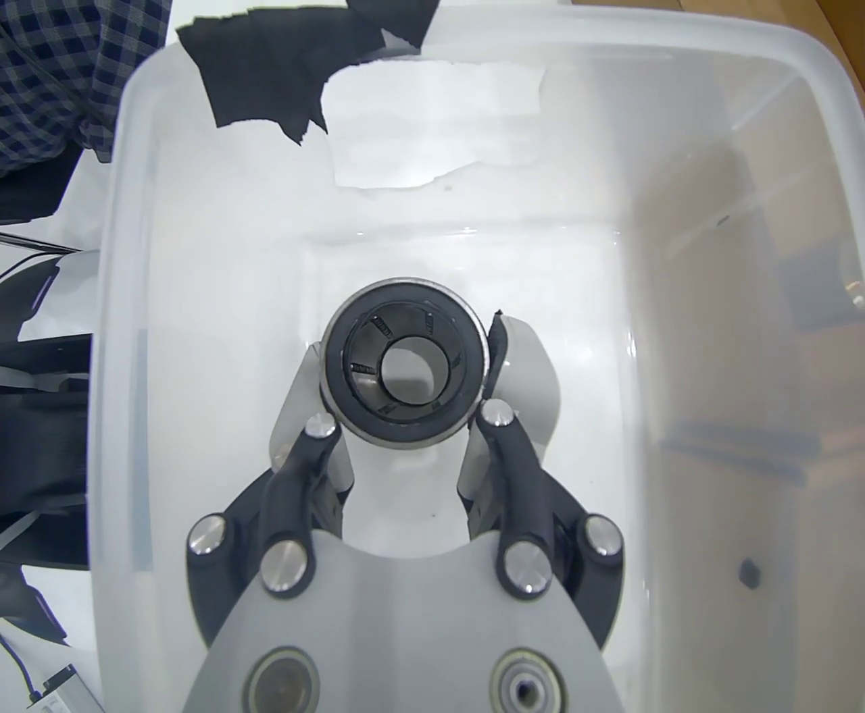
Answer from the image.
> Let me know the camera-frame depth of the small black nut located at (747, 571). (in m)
0.102 m or so.
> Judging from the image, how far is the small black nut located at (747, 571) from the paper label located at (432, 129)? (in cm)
19.5 cm
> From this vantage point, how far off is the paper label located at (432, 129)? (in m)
Around 0.108 m.
